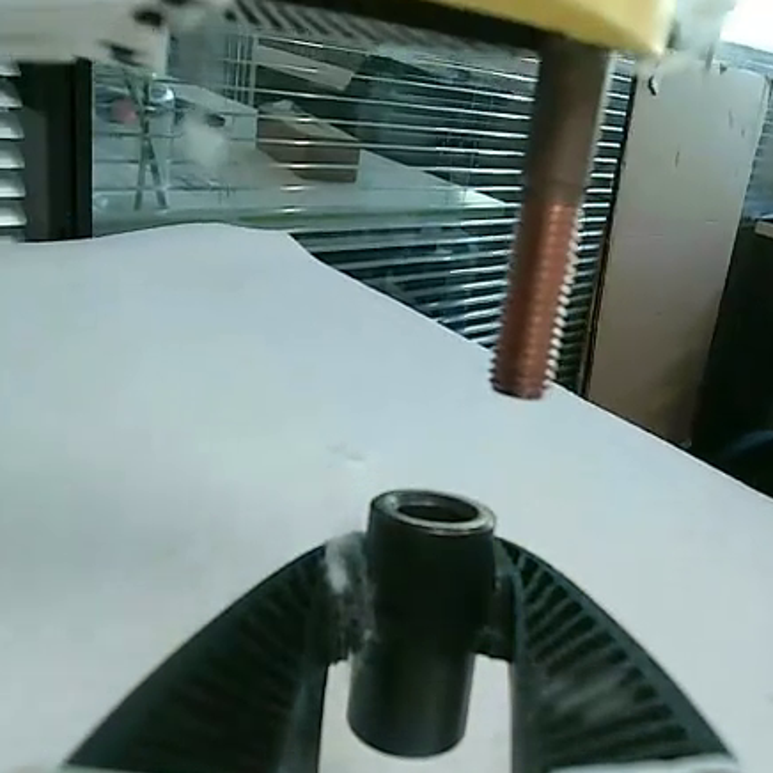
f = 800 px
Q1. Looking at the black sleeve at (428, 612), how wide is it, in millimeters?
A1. About 20 millimeters, judging by the image.

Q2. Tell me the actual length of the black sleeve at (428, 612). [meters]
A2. close to 0.042 meters

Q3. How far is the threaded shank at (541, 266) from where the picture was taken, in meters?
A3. Looks like 0.113 meters.

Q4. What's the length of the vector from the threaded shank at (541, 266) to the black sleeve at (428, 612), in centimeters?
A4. Around 5.4 centimeters.

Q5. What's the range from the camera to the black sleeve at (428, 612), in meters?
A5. Somewhere near 0.121 meters.

